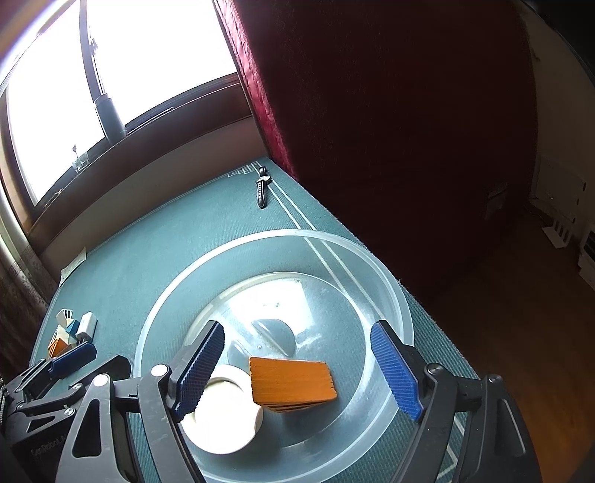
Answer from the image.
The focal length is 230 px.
Taking the spot at (328, 441) as the closer one, how much farther is the spot at (228, 313)?
Answer:
The spot at (228, 313) is 101 millimeters farther back.
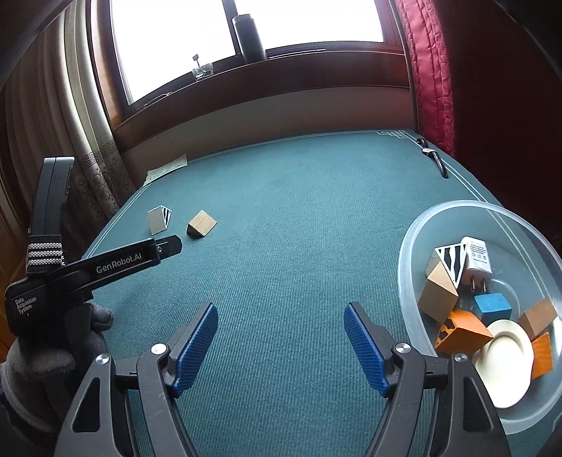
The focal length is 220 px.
Taking the spot at (274, 248) as the closer one, how much farther is the spot at (223, 120)?
Answer:
The spot at (223, 120) is 334 millimeters farther back.
